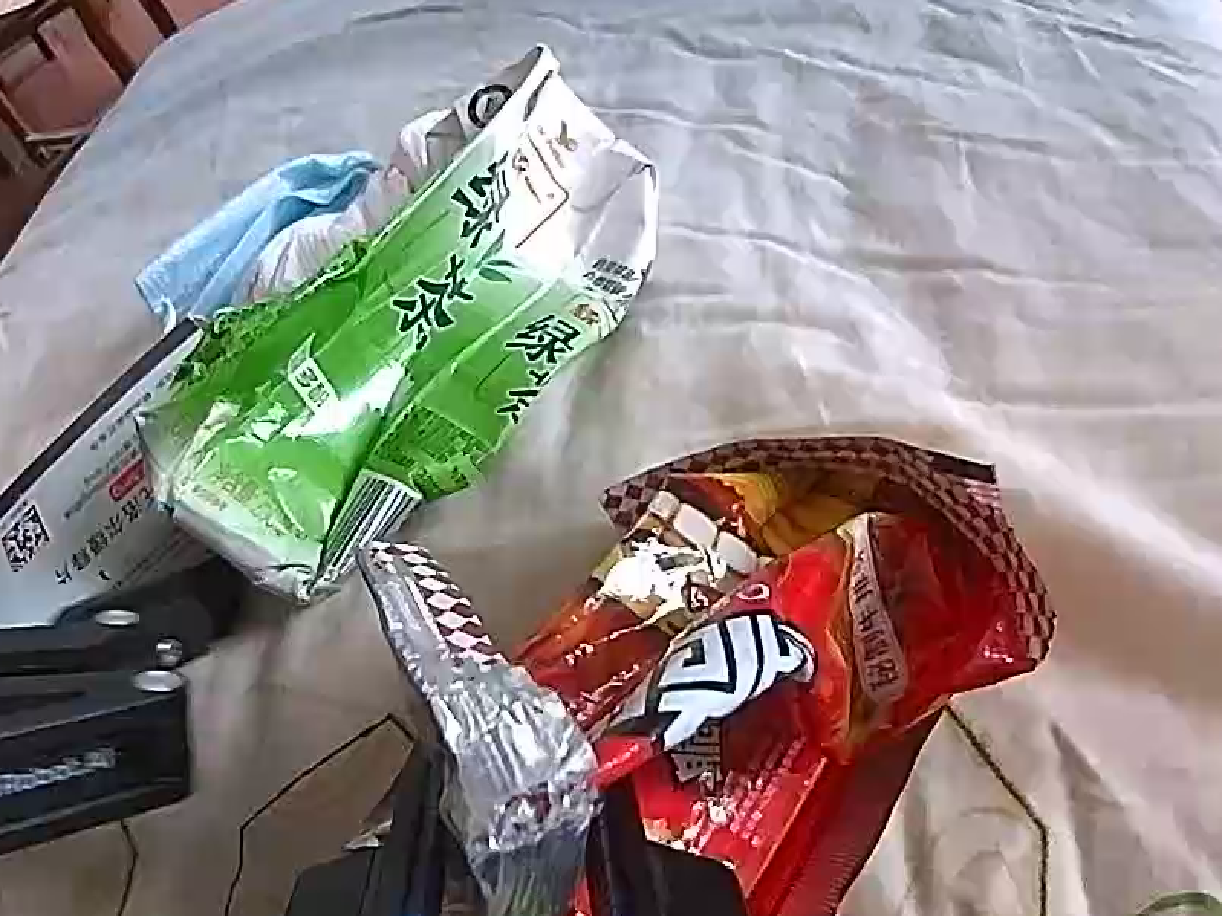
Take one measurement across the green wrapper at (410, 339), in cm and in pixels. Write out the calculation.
Actual size ≈ 4.8 cm
Endpoints: (336, 257), (502, 441)
Apparent size = √((502 - 336)² + (441 - 257)²) = 248 px
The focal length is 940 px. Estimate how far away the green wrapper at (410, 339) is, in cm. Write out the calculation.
Distance from the camera = focal length × actual size / apparent size = 940 × 4.8 / 248 = 18.2 cm
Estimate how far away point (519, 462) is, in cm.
18.9
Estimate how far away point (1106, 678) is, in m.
0.127
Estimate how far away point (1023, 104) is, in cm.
19.5
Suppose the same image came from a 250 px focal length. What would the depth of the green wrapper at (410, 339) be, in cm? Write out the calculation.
Distance from the camera = focal length × actual size / apparent size = 250 × 4.8 / 248 = 4.8 cm
